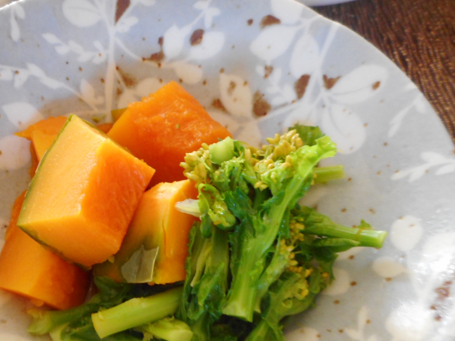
Prompt: Does the orange kabocha chunk @ 83,194 surpass 0.01 m in width?
Response: yes

Prompt: Estimate the green stem @ 136,312's real width, not how big it looks in the image. I need it in meters. Digits only.
Response: 0.008

Prompt: How far off is the orange kabocha chunk @ 83,194 from whoever took this picture? I need it in meters. Digits only.
Response: 0.151

